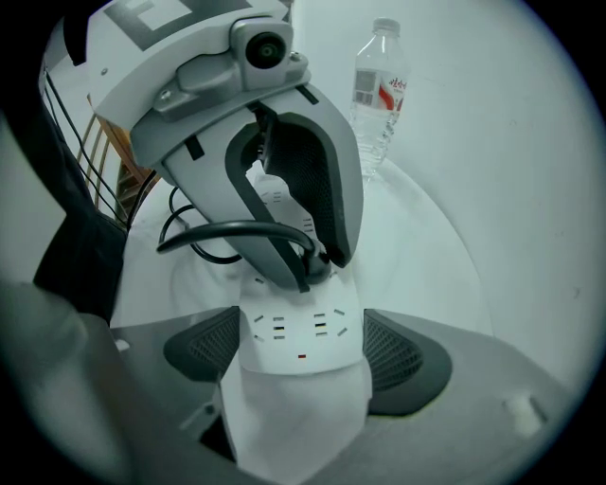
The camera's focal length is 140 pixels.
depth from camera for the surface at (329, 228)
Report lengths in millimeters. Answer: The surface at (329, 228) sits about 99 millimeters away.
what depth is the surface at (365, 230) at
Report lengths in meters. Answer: Somewhere near 0.164 meters.
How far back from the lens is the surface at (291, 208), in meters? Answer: It's roughly 0.145 meters from the lens.
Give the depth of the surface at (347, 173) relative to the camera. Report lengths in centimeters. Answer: The depth is 9.4 centimeters.
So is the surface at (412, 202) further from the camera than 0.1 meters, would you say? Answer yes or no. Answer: yes
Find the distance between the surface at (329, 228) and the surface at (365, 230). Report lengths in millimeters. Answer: 87 millimeters
